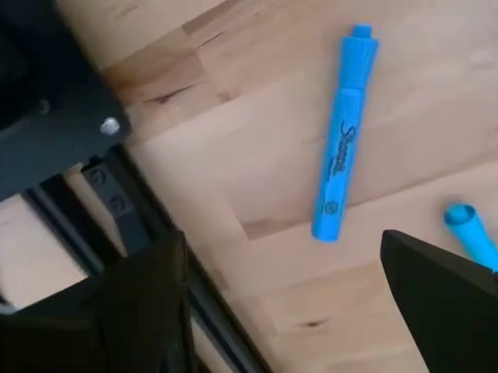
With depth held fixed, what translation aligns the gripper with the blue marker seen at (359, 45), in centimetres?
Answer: 3.9 cm to the right, 6.6 cm up
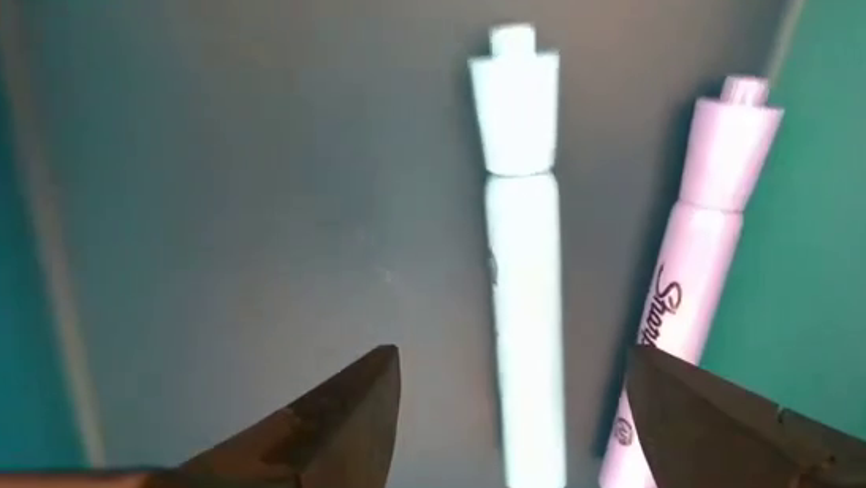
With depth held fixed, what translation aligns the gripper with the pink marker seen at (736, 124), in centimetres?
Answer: 4.9 cm to the right, 5.0 cm up
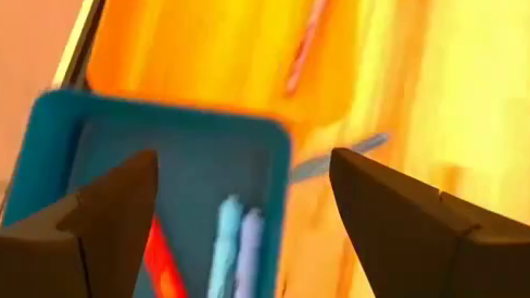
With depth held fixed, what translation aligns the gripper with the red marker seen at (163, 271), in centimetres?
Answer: 5.0 cm to the left, 14.9 cm down
